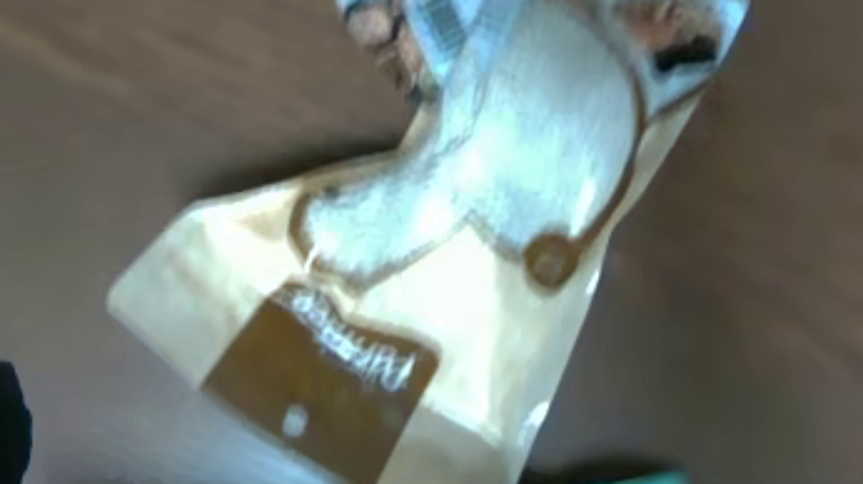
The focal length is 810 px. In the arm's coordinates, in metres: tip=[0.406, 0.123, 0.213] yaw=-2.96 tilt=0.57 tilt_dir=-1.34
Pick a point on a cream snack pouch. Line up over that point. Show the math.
Cream snack pouch: at (360, 295)
Spot straight below the gripper: (418, 278)
Gap right in the image: about -0.020 m
Gap up in the image: about -0.005 m
Image right, in the arm's axes = (cos(yaw), sin(yaw)) = (cos(-2.96), sin(-2.96)) = (-0.984, -0.181)
Image up, in the arm's axes = (-sin(yaw), cos(yaw)) = (0.181, -0.984)
Move = gap right * image right + gap up * image up = -0.020 * (-0.984, -0.181) + (-0.005) * (0.181, -0.984) = (0.019, 0.009) m
New position = tip + move = (0.406, 0.123) + (0.019, 0.009) = (0.425, 0.132) m
Length of the move = sqrt(0.019^2 + 0.009^2) = 0.021 m
Lined up before the move (within 0.02 m)? 0.021 >= 0.02, so no
